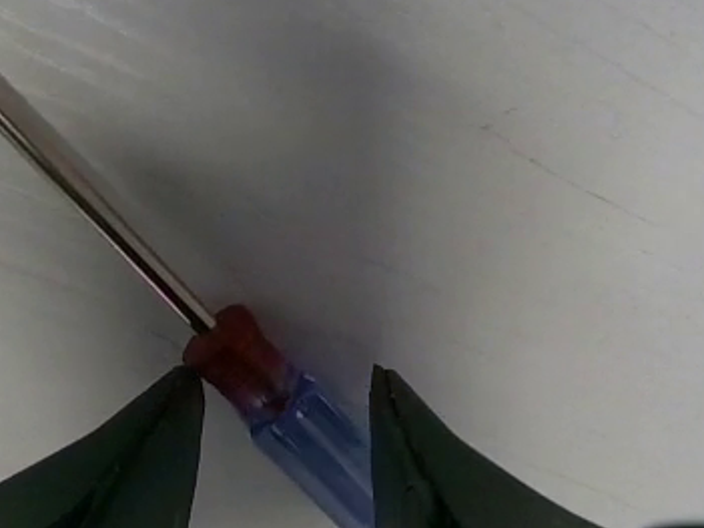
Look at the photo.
[INFO] closer: the spot at pixel (311,55) or the spot at pixel (197,346): The spot at pixel (311,55)
[INFO] blue-handled screwdriver visible: Y
